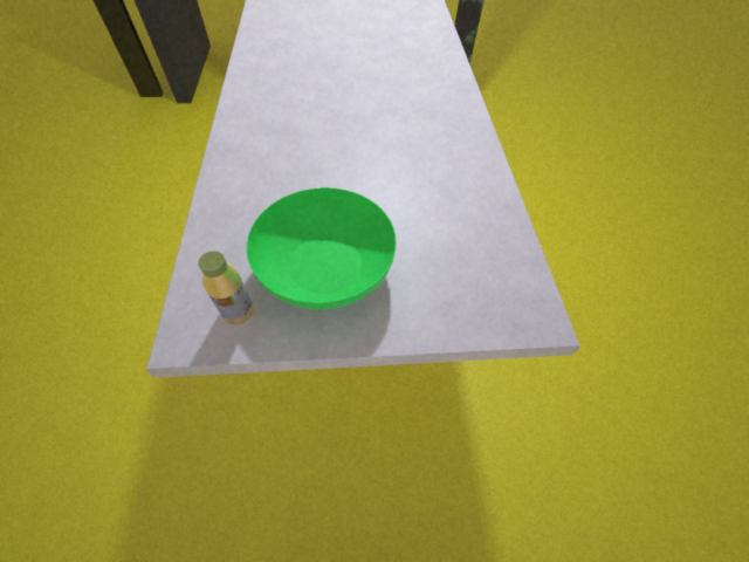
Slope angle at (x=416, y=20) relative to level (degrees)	0
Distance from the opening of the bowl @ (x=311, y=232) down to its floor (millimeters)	58
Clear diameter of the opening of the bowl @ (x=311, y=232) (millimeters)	207
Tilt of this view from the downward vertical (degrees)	34
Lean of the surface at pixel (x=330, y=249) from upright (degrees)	90
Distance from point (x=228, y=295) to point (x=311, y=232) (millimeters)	189
